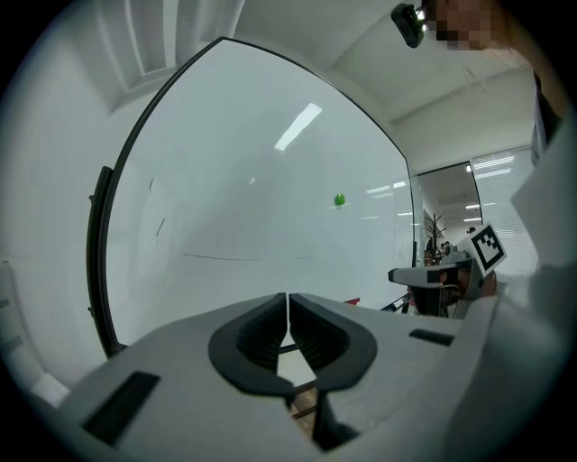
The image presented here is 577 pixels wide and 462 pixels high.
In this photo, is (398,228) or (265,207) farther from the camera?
(398,228)

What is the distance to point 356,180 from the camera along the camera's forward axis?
1.256 ft

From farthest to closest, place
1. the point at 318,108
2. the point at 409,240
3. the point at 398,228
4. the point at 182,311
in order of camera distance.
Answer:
the point at 409,240
the point at 398,228
the point at 318,108
the point at 182,311

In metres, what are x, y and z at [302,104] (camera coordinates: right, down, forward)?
(0.042, -0.356, 0.309)

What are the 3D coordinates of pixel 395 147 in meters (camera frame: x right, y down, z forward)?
(0.661, -0.501, 0.637)

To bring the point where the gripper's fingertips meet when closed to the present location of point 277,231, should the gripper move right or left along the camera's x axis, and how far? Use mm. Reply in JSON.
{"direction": "left", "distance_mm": 28}

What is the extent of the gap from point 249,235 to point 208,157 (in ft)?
0.522

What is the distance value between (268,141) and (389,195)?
530mm

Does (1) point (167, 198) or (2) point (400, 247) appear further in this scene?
(2) point (400, 247)

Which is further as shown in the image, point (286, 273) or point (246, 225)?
point (286, 273)

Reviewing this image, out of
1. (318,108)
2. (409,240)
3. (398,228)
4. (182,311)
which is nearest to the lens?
(182,311)

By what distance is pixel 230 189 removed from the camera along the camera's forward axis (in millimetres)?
222

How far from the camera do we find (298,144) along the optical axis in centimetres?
29.1

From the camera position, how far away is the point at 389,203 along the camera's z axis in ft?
1.621

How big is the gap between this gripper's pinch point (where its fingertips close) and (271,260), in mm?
145

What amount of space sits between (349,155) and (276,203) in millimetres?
305

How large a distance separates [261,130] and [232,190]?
6.01 inches

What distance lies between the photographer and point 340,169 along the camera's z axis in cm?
35.1

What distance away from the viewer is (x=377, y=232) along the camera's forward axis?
0.423m

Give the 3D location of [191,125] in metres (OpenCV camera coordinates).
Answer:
(-0.181, -0.195, 0.189)

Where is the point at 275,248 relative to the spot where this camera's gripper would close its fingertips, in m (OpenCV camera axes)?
(-0.031, -0.016, 0.145)

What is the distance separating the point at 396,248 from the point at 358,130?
0.519 meters

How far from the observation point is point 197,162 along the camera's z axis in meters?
0.198

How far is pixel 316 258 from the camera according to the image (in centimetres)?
29.7

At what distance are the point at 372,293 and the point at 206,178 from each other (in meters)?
0.570

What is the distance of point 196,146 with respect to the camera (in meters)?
0.195

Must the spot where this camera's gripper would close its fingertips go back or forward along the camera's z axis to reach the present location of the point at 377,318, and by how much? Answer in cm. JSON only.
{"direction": "back", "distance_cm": 5.5}
